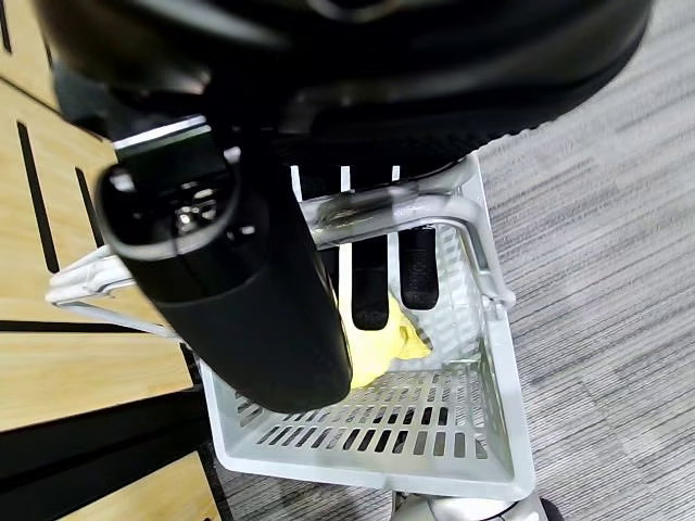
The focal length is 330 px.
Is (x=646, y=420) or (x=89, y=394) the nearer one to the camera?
(x=89, y=394)

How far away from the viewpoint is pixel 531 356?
576 millimetres

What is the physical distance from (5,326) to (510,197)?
2.590ft

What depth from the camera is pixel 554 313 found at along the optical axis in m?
0.584

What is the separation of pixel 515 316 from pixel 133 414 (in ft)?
2.096

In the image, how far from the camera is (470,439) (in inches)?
12.19

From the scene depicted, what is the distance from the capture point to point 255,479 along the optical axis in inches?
24.41

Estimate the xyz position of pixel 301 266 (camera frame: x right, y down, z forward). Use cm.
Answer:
(-0.9, -0.1, 6.3)

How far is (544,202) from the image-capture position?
62.8 centimetres

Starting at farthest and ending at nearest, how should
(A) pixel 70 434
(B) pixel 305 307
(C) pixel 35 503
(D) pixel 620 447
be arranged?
1. (D) pixel 620 447
2. (A) pixel 70 434
3. (C) pixel 35 503
4. (B) pixel 305 307

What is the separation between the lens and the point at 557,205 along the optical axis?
0.622 meters

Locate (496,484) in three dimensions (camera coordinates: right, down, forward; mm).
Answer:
(116, 167, 254)

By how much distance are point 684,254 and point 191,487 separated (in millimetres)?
918

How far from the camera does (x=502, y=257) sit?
621 millimetres

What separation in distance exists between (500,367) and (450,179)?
0.687ft

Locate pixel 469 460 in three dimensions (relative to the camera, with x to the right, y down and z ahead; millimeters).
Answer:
(106, 165, 284)

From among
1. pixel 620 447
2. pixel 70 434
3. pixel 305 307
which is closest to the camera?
pixel 305 307

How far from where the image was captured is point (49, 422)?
0.362 metres

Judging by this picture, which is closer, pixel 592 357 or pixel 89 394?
pixel 89 394

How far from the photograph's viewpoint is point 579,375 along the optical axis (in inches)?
21.93

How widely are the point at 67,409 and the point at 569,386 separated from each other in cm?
73.1

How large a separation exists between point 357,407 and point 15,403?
370mm

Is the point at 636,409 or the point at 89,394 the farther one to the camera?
the point at 636,409
